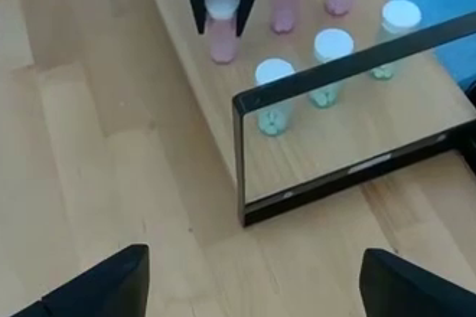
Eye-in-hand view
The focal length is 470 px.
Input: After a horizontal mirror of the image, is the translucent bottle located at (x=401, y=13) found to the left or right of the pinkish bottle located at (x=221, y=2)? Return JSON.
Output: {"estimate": "left"}
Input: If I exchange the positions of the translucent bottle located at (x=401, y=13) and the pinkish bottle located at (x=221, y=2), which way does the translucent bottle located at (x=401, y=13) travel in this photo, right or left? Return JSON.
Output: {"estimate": "left"}
